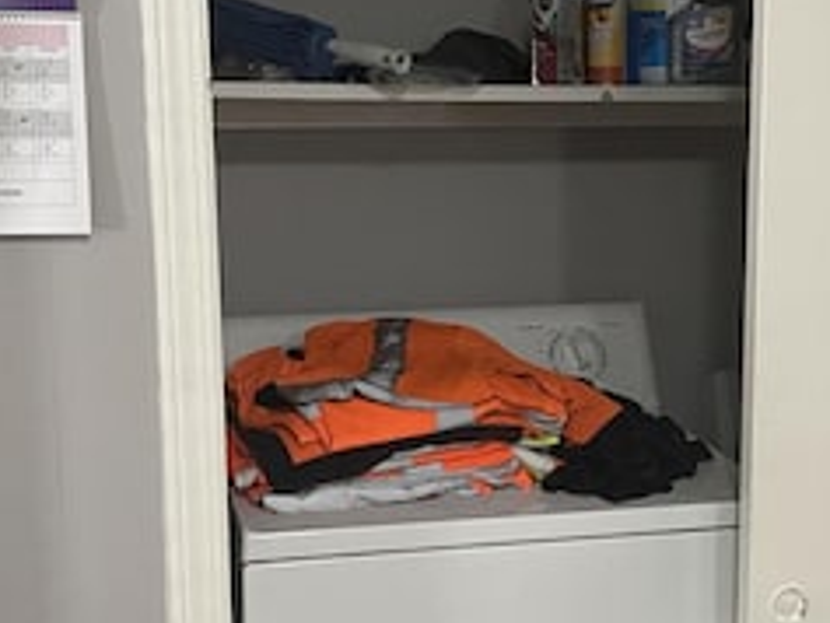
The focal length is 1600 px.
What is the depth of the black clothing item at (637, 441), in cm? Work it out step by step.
Edge pixels: (551, 454), (711, 454)
Real size: about 21.0 cm
Size in pixels = 711 - 551 = 160 px
Depth = focal length * real size / size in pixels = 1600 * 21.0 / 160 = 210.0 cm
